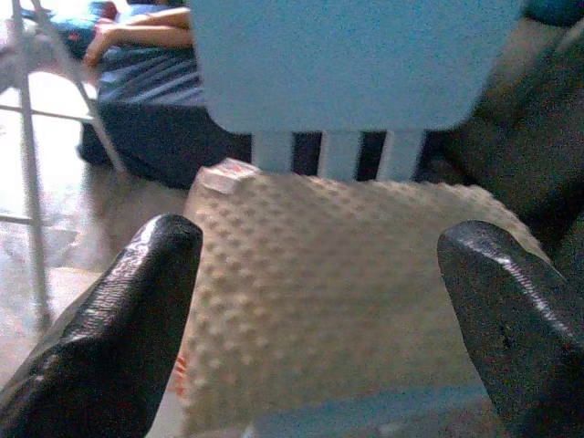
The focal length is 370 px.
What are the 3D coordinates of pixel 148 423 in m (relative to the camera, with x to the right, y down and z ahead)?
(-0.029, 0.039, 0.071)

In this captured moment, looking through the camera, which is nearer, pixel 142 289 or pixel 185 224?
pixel 142 289

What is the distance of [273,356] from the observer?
12.14 inches

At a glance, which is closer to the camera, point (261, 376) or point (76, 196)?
point (261, 376)

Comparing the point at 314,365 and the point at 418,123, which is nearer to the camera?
the point at 314,365

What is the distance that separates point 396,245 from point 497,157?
711 mm

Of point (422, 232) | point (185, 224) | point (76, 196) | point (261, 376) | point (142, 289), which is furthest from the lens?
point (76, 196)

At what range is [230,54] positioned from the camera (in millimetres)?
360

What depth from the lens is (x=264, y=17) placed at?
1.136 feet

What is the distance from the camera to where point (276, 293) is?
0.33m

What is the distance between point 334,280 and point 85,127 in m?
0.77

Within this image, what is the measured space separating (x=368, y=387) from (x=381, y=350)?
3.3 cm

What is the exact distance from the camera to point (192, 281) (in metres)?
0.09

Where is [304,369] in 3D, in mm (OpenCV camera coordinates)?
(6, 124, 311)

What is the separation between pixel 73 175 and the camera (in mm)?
937

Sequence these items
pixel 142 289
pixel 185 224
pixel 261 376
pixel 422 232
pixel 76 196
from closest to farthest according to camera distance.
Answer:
1. pixel 142 289
2. pixel 185 224
3. pixel 261 376
4. pixel 422 232
5. pixel 76 196

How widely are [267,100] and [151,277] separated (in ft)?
1.17

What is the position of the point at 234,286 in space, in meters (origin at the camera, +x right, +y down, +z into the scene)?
(-0.057, 0.059, 0.335)

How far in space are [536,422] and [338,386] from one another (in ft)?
0.90

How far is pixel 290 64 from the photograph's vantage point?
0.38 meters

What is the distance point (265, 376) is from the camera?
30.3cm

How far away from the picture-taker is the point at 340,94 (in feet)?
1.36

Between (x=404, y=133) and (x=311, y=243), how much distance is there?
209 millimetres
